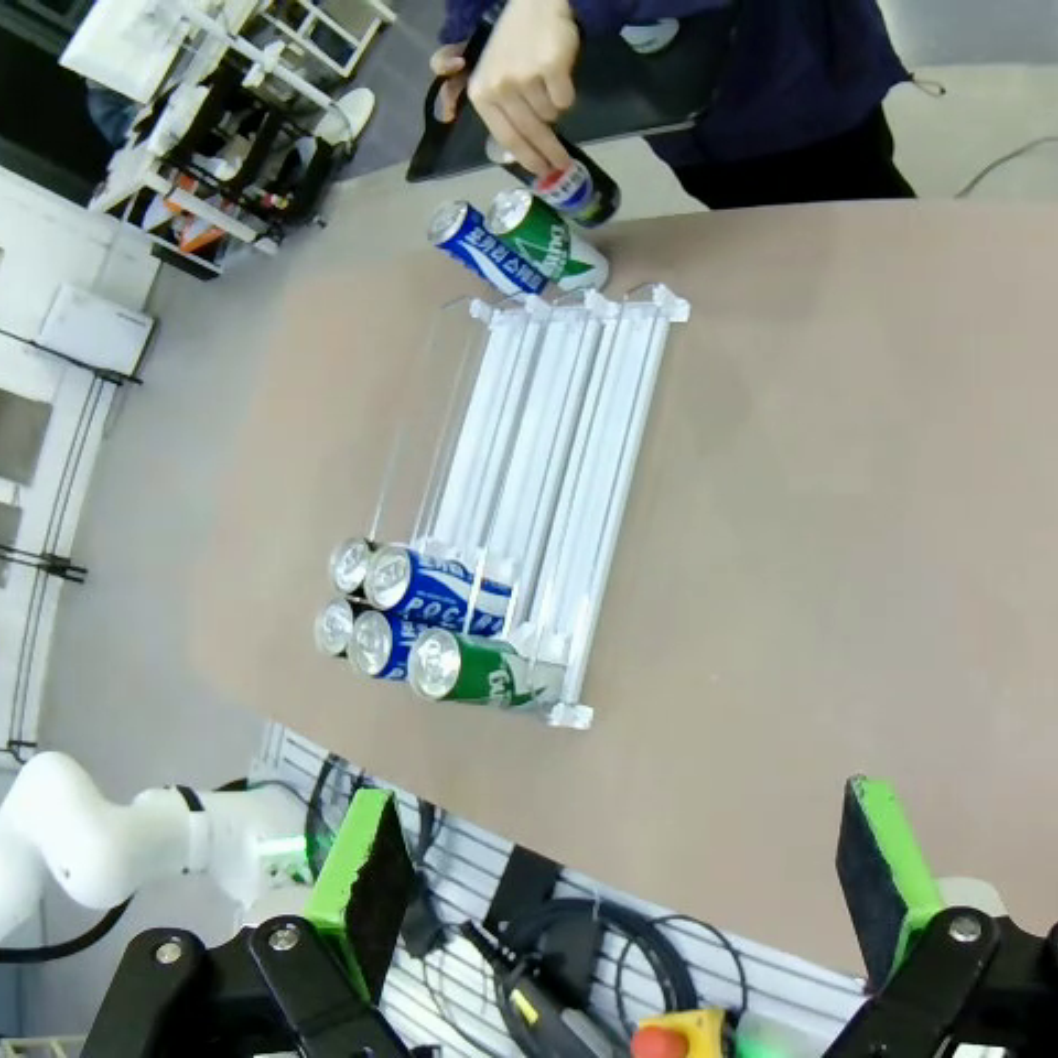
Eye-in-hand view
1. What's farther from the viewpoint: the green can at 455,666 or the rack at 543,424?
The rack.
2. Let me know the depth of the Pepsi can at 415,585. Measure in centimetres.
59.9 centimetres.
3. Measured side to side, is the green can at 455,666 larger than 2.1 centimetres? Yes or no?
Yes.
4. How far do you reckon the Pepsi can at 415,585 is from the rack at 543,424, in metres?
0.215 metres.
